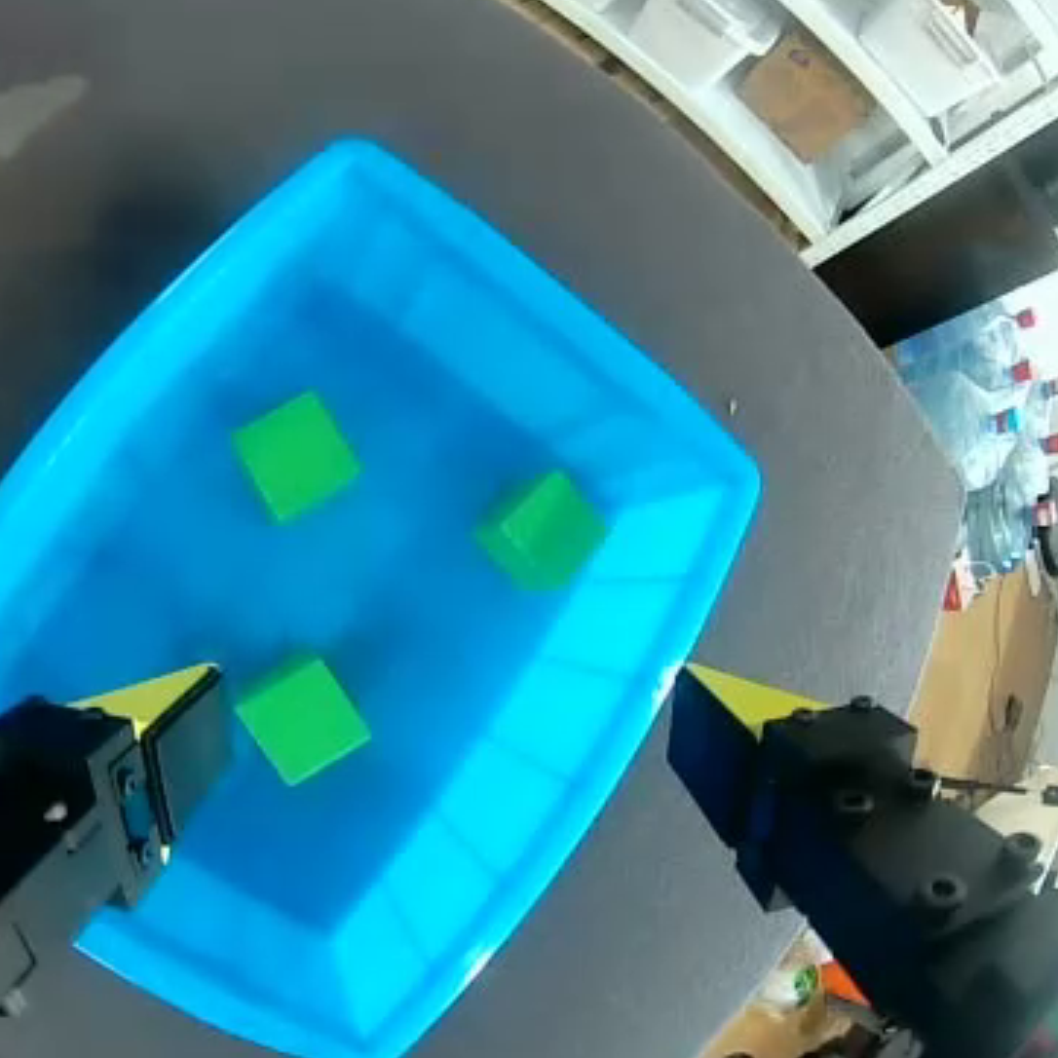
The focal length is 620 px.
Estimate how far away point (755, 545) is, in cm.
26.2
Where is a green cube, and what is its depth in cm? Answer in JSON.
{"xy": [293, 451], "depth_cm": 17.4}
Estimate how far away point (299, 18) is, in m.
0.248
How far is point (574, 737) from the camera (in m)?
0.162
